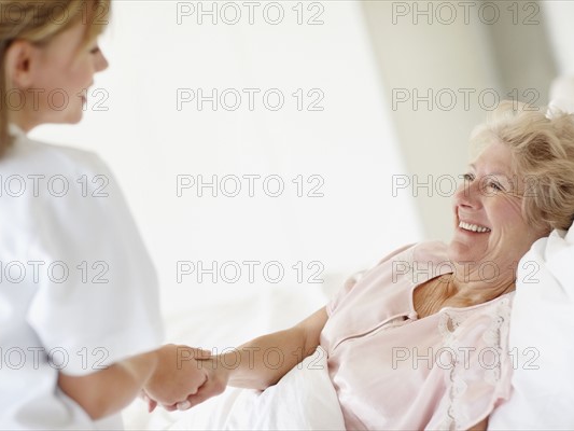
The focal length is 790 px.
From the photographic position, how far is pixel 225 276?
12.4ft

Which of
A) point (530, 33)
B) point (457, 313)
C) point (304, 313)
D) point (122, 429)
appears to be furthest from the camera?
point (530, 33)

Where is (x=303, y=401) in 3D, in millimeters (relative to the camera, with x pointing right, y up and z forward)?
(34, -393, 1681)

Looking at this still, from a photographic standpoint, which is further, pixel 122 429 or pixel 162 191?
pixel 162 191

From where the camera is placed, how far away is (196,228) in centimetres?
366

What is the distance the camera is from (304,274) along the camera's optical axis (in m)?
3.61

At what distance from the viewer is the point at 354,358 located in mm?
1724

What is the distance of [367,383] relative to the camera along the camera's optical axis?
1.66 meters

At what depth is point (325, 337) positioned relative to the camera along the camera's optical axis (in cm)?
187

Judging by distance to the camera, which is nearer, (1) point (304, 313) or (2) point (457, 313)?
(2) point (457, 313)

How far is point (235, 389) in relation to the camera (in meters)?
1.94

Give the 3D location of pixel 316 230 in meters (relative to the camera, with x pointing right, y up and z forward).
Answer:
(0.14, -0.07, 3.76)

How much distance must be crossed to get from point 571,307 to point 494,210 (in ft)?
1.24

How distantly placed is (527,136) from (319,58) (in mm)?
1922

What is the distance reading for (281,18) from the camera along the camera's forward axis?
3611 millimetres

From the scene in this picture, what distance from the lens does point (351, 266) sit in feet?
12.5

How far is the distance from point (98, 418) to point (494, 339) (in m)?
0.81

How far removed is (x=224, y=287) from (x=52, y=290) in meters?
2.83

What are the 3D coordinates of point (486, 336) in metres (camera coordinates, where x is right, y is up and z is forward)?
(0.40, -0.24, 1.60)

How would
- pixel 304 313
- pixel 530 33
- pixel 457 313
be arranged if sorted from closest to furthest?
pixel 457 313 → pixel 304 313 → pixel 530 33

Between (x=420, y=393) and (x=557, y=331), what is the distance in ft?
0.98

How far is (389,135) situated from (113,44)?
4.17ft

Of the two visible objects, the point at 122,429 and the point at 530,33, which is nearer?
the point at 122,429
